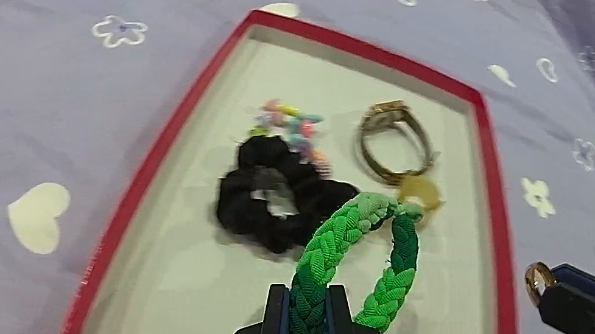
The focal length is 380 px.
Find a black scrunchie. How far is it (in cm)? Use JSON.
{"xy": [242, 214], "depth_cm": 18.7}
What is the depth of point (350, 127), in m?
0.266
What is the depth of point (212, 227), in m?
0.196
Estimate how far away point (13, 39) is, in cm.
19.8
